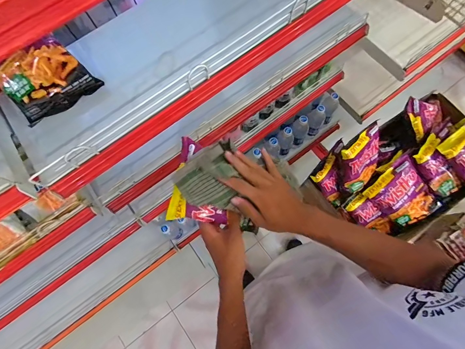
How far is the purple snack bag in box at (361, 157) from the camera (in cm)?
66.4
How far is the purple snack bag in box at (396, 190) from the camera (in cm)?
70.0
